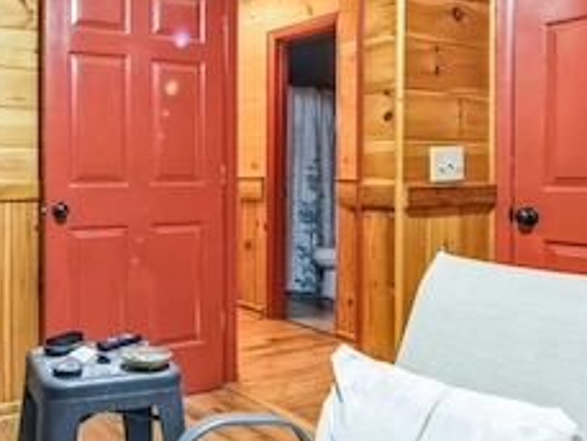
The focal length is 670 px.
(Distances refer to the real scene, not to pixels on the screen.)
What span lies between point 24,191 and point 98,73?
0.63 meters

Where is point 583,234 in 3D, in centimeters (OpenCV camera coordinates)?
(93, 3, 255)

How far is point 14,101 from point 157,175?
2.44 ft

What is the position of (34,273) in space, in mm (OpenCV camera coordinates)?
(-1176, 236, 2865)

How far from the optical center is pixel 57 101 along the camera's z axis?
2.75m

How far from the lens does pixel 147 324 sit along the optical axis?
3083 mm

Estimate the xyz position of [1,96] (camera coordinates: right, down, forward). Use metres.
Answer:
(-1.29, -0.54, 2.71)

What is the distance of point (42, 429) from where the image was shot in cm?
135

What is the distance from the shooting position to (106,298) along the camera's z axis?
2946mm

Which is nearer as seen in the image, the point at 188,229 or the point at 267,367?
the point at 188,229

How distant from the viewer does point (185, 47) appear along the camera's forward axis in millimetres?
3146

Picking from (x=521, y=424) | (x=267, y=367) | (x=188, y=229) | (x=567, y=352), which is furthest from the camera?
(x=267, y=367)

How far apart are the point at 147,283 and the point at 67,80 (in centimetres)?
100

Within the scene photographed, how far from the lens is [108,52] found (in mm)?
2888

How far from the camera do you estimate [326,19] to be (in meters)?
4.58

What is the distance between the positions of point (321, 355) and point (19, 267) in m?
1.95

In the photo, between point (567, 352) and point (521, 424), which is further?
point (567, 352)

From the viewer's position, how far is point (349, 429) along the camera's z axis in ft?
4.42

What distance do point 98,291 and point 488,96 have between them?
1.78m

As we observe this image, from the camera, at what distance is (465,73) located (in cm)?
264

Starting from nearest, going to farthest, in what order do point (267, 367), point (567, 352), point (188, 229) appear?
point (567, 352)
point (188, 229)
point (267, 367)

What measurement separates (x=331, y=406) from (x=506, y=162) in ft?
5.11
